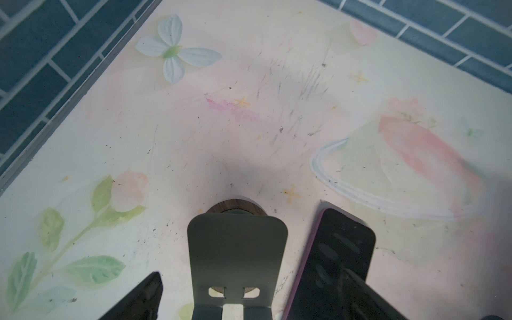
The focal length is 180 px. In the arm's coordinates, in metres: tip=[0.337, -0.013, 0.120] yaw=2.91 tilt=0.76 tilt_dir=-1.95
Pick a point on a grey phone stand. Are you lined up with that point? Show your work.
Grey phone stand: at (235, 243)
Going straight down, the gripper lands at: (239, 266)
Gap right in the image ≈ -0.004 m
Gap up in the image ≈ 0.014 m
Image right, in the arm's axes = (cos(yaw), sin(yaw)) = (cos(2.91), sin(2.91)) = (-0.973, 0.230)
Image up, in the arm's axes = (-sin(yaw), cos(yaw)) = (-0.230, -0.973)
Move = gap right × image right + gap up × image up = -0.004 × (-0.973, 0.230) + 0.014 × (-0.230, -0.973) = (0.001, -0.015) m
Goal = tip + move = (0.337, -0.013) + (0.001, -0.015) = (0.338, -0.028) m
Distance to move = √(0.001² + (-0.015)²) = 0.015 m
Lined up (within 0.02 m)? 0.015 < 0.02, so yes
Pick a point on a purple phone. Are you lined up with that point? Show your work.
Purple phone: at (340, 244)
Going straight down, the gripper lands at: (239, 266)
Gap right in the image ≈ 0.126 m
Gap up in the image ≈ 0.008 m
Image right, in the arm's axes = (cos(yaw), sin(yaw)) = (cos(2.91), sin(2.91)) = (-0.973, 0.230)
Image up, in the arm's axes = (-sin(yaw), cos(yaw)) = (-0.230, -0.973)
Move = gap right × image right + gap up × image up = 0.126 × (-0.973, 0.230) + 0.008 × (-0.230, -0.973) = (-0.124, 0.021) m
Goal = tip + move = (0.337, -0.013) + (-0.124, 0.021) = (0.213, 0.008) m
Distance to move = √((-0.124)² + 0.021²) = 0.126 m
Lined up (within 0.02 m)? 0.126 ≥ 0.02, so no
